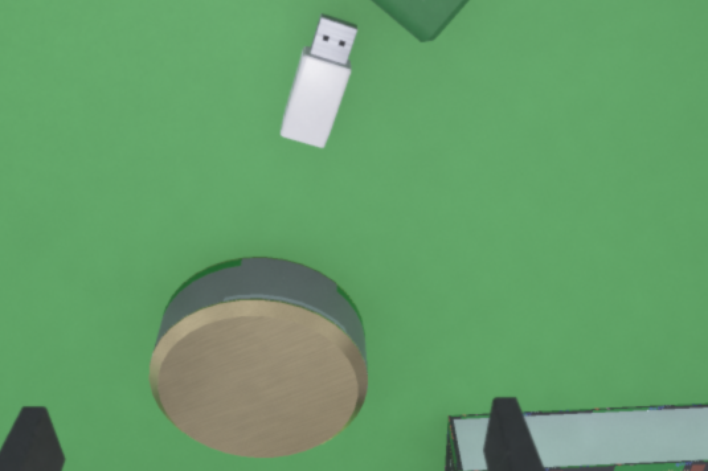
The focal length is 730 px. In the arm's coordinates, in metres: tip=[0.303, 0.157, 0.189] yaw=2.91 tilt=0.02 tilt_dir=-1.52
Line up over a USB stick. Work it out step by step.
USB stick: at (319, 82)
Spot straight below the gripper: (295, 116)
Offset right in the picture ≈ 0.009 m
Offset up in the picture ≈ 0.011 m
Picture right, in the arm's axes = (cos(yaw), sin(yaw)) = (cos(2.91), sin(2.91)) = (-0.973, 0.230)
Picture up, in the arm's axes = (-sin(yaw), cos(yaw)) = (-0.230, -0.973)
Move = offset right × picture right + offset up × picture up = 0.009 × (-0.973, 0.230) + 0.011 × (-0.230, -0.973) = (-0.011, -0.009) m
Goal = tip + move = (0.303, 0.157) + (-0.011, -0.009) = (0.292, 0.148) m
Length of the move = √((-0.011)² + (-0.009)²) = 0.014 m
Already lined up (within 0.02 m)? 0.014 < 0.02, so yes
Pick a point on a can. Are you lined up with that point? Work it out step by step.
Can: at (260, 357)
Spot straight below the gripper: (295, 116)
Offset right in the picture ≈ -0.015 m
Offset up in the picture ≈ -0.084 m
Picture right, in the arm's axes = (cos(yaw), sin(yaw)) = (cos(2.91), sin(2.91)) = (-0.973, 0.230)
Picture up, in the arm's axes = (-sin(yaw), cos(yaw)) = (-0.230, -0.973)
Move = offset right × picture right + offset up × picture up = -0.015 × (-0.973, 0.230) + (-0.084) × (-0.230, -0.973) = (0.034, 0.078) m
Goal = tip + move = (0.303, 0.157) + (0.034, 0.078) = (0.337, 0.235) m
Length of the move = √(0.034² + 0.078²) = 0.085 m
Lined up (within 0.02 m)? 0.085 ≥ 0.02, so no
